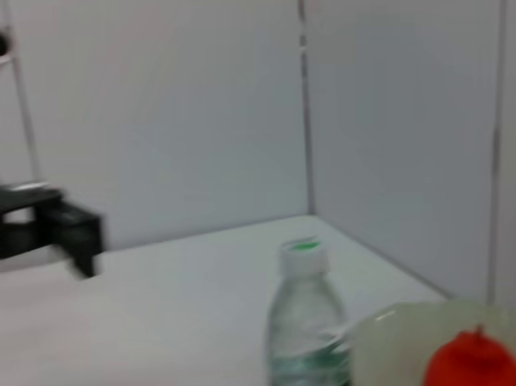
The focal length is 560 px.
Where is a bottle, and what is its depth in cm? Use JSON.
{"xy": [308, 332], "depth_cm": 37.0}
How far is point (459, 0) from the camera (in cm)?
56.0
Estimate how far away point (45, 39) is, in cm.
73.1
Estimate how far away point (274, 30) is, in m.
0.851
